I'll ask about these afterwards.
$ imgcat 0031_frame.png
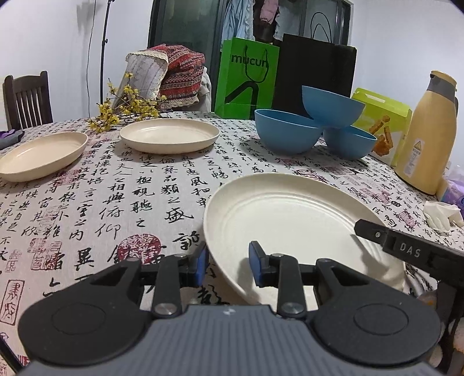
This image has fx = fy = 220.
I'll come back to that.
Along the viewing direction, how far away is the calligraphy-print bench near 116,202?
221 mm
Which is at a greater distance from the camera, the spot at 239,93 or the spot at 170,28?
the spot at 170,28
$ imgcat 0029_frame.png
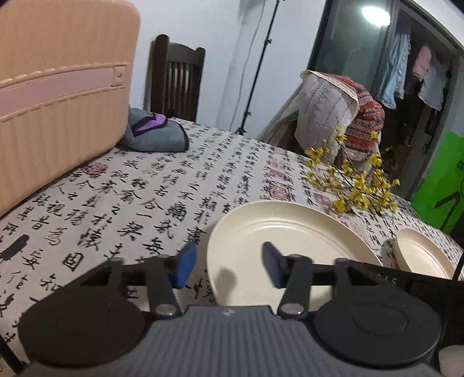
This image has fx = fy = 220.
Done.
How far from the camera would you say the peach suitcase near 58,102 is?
163 mm
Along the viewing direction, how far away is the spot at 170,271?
89 mm
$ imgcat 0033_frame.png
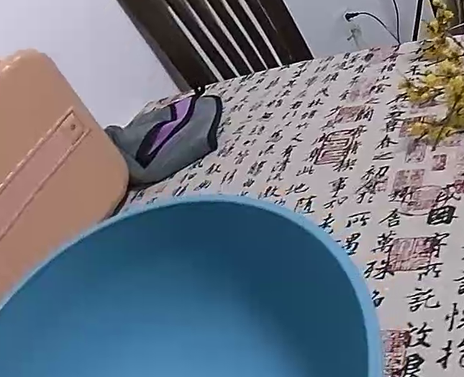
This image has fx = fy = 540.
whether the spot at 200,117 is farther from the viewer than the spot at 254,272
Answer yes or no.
yes
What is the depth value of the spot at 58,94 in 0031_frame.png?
1006 mm
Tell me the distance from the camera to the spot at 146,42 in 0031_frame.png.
1481 mm
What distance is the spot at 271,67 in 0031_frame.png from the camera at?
612 mm
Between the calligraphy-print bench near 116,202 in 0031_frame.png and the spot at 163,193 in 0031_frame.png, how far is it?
57 mm
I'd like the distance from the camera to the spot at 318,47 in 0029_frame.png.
1403 mm
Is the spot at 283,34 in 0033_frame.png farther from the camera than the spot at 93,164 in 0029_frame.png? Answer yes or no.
yes
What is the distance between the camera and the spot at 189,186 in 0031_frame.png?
272 mm
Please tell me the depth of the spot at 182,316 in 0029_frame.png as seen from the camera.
57 mm
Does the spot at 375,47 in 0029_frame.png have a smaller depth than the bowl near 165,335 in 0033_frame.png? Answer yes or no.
no
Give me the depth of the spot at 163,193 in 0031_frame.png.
250 mm
